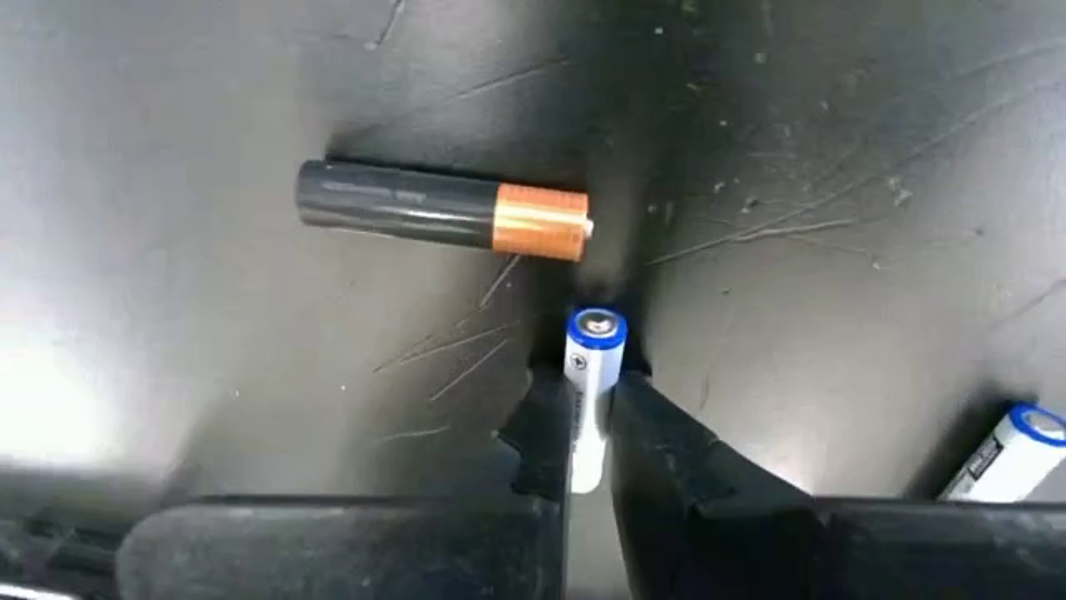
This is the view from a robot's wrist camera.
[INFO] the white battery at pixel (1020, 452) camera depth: 10.4 centimeters
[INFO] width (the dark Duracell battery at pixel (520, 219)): 1.0 centimeters
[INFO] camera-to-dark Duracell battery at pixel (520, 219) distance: 8.3 centimeters
